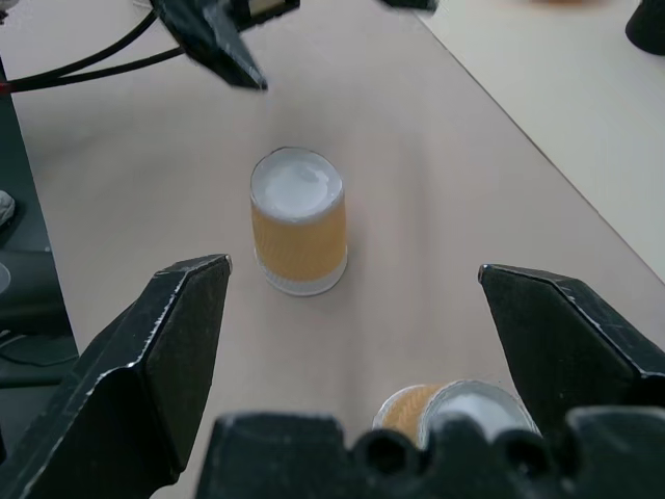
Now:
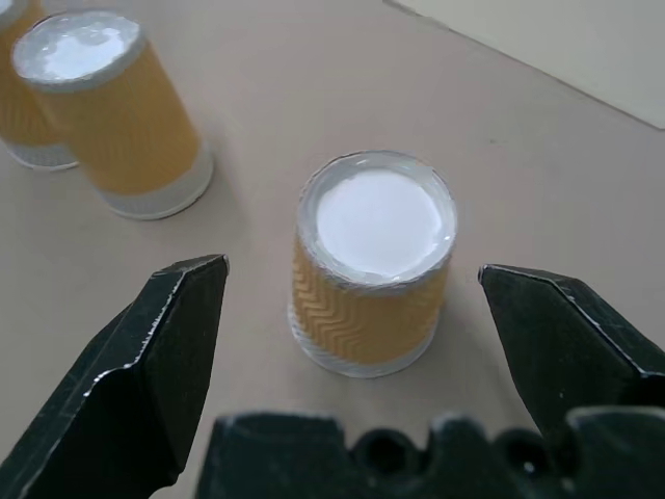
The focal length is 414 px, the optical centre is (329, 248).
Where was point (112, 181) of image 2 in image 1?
[291, 277]
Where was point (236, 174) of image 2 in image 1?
[377, 285]
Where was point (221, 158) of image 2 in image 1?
[369, 265]
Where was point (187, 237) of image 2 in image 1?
[326, 329]
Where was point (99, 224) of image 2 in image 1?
[264, 292]
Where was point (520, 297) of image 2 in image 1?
on the gripper
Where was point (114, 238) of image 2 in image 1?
[273, 309]
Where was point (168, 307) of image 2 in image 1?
on the gripper
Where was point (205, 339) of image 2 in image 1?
on the gripper
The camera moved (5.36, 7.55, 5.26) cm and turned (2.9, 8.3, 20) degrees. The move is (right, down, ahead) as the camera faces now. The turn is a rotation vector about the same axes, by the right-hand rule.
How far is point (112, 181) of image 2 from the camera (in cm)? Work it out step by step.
In image 1: (291, 277)
Lens distortion: small
Without the rotation = (291, 277) rotated by (-2.9, -8.3, -20) degrees = (247, 321)
Shift in y = 321 - 181 = 140 px
Pixels from centre = 321 - 248 = 73 px
Depth = (focal length * move down - pixels from centre * move ahead) / shift = (414 * 7.55 - 73 * 5.26) / 140 = (3125.7 - 383.98) / 140 = 2741.72 / 140 = 19.6 cm
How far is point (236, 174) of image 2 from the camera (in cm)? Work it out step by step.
In image 1: (377, 285)
Lens distortion: small
Without the rotation = (377, 285) rotated by (-2.9, -8.3, -20) degrees = (331, 297)
Shift in y = 297 - 174 = 123 px
Pixels from centre = 297 - 248 = 49 px
Depth = (focal length * move down - pixels from centre * move ahead) / shift = (414 * 7.55 - 49 * 5.26) / 123 = (3125.7 - 257.74) / 123 = 2867.96 / 123 = 23.3 cm
